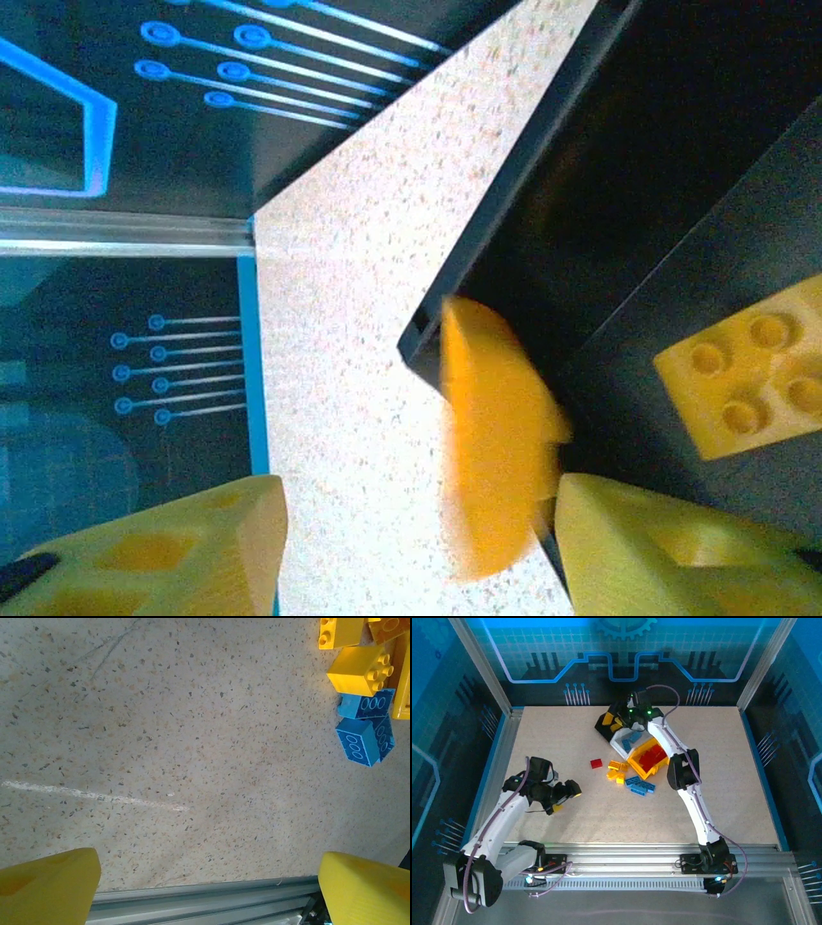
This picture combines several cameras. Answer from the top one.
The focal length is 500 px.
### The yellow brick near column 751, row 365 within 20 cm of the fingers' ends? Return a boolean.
True

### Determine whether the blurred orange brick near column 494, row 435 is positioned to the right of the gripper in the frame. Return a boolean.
True

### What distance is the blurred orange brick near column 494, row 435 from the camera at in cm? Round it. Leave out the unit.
11

